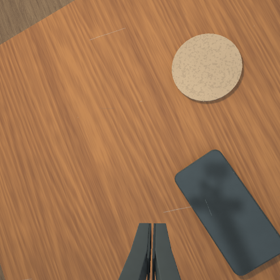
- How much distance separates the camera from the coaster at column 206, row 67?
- About 383 millimeters
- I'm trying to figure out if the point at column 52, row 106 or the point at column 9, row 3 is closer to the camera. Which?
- The point at column 52, row 106
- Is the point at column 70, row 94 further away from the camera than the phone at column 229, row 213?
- Yes
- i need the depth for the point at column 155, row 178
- About 391 millimeters
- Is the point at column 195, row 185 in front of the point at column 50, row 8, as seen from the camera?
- Yes
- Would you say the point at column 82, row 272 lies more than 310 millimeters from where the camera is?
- Yes
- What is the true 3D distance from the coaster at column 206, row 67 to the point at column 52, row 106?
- About 247 millimeters
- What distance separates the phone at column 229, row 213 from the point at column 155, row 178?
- About 111 millimeters
